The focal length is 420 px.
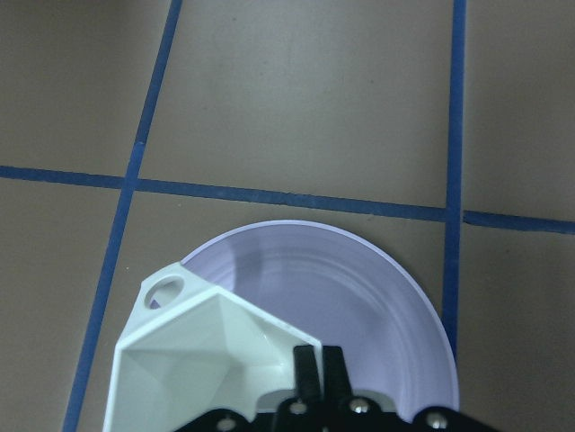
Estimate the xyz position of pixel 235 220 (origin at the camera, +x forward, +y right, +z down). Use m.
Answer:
(0.304, -0.041, 0.004)

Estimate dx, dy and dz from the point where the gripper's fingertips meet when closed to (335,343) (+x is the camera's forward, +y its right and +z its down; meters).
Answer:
(0.108, 0.017, 0.024)

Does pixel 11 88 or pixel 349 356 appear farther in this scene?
pixel 11 88

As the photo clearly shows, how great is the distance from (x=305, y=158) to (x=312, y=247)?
2.91 inches

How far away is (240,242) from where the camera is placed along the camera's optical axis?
274 millimetres

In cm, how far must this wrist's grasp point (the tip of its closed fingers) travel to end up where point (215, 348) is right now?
5.9

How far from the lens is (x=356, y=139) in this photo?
0.31m

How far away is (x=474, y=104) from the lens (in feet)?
1.02

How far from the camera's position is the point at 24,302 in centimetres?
30.3

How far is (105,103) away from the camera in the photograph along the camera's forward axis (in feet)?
1.12

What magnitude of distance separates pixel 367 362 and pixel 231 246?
11.5 cm

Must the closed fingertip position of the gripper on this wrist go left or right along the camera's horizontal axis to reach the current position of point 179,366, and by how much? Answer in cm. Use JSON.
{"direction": "left", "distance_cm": 6.2}

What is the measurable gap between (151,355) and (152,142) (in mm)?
197

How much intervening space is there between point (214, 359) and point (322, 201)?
14.3 centimetres

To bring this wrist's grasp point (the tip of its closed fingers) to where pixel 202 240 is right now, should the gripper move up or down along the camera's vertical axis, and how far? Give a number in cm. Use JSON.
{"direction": "up", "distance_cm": 4.0}

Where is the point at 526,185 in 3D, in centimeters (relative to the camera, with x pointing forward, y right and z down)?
(29.0, 16.4, -2.1)

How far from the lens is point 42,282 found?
306mm

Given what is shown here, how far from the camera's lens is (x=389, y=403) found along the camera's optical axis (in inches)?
5.10

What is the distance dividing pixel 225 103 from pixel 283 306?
0.17 meters

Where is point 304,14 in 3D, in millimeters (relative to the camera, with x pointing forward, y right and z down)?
(346, 11, -167)

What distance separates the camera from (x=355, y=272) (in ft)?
0.89

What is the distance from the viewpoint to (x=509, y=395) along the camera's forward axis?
10.05 inches

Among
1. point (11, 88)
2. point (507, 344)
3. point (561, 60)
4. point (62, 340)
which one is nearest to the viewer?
point (507, 344)

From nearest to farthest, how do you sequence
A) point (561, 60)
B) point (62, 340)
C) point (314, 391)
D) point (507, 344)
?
point (314, 391) → point (507, 344) → point (62, 340) → point (561, 60)

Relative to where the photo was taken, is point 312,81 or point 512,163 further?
point 312,81

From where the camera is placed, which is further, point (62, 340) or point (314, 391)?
point (62, 340)

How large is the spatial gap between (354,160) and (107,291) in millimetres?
203
